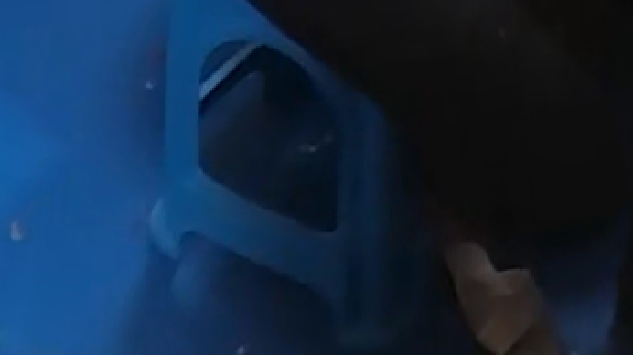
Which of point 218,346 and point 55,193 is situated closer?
point 218,346

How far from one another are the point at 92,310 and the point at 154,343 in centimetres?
15.9

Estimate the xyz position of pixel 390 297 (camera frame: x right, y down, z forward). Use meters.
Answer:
(0.086, 0.136, 1.175)

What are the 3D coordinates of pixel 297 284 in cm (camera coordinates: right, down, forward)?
(-2.0, 12.1, 118.9)

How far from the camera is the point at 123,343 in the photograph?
47.59 inches

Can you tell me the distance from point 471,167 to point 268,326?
0.294 meters

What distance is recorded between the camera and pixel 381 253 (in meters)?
1.177

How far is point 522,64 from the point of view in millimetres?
1048

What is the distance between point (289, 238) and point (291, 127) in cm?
24.6

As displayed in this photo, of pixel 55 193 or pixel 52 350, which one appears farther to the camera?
pixel 55 193

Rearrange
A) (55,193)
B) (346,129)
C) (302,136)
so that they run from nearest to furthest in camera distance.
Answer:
(346,129) → (302,136) → (55,193)

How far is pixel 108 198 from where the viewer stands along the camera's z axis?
1553mm

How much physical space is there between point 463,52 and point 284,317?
37.8 cm

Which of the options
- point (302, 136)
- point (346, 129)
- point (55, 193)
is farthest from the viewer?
point (55, 193)

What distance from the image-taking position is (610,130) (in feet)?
3.648

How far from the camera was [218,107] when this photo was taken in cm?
145.1

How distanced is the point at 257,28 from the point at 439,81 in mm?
200

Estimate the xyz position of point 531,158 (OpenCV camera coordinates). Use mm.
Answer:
(243, -21, 1137)

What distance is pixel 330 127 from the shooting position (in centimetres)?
134.6

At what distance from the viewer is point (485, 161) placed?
1145 mm

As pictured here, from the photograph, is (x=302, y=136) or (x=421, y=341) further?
(x=302, y=136)

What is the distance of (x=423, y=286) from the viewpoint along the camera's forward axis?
117.4 cm

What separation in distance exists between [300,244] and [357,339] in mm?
126
